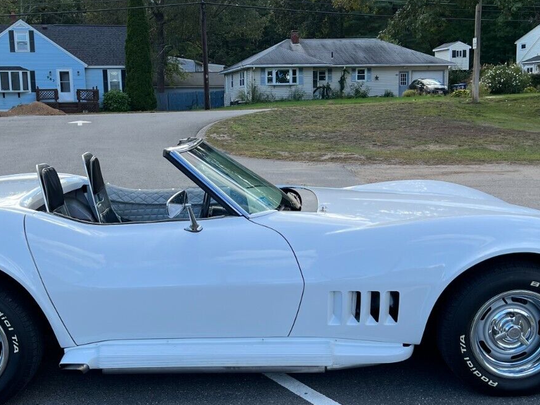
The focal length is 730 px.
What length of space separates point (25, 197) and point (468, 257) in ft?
7.83

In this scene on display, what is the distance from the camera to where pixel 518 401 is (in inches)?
147

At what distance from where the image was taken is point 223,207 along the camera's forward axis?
3.76 meters

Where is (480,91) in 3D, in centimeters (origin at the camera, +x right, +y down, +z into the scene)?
(1333, -697, 4771)

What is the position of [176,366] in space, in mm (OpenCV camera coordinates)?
(-454, 798, 3504)

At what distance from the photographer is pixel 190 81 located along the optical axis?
62.8 metres

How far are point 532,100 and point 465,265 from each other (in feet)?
108

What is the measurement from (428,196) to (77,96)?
1909 inches

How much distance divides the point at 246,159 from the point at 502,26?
6146 centimetres

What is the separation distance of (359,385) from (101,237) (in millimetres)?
1594

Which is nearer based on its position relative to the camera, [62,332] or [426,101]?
[62,332]

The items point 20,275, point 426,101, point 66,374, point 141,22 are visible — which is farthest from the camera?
point 141,22

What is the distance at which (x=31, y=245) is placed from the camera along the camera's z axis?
353cm

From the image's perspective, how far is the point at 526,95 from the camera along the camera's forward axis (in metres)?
38.0

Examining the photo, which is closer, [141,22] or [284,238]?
[284,238]

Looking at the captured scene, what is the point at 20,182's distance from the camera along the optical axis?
4.53 m

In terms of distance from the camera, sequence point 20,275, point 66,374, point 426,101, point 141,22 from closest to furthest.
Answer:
point 20,275, point 66,374, point 426,101, point 141,22

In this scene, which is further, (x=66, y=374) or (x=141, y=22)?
(x=141, y=22)

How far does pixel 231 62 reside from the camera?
71.1 metres

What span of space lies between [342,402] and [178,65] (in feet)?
189

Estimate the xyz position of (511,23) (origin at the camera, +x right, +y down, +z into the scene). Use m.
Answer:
(23.70, -17.47, 74.31)

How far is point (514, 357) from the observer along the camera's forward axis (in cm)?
375

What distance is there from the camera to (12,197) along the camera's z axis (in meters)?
4.02
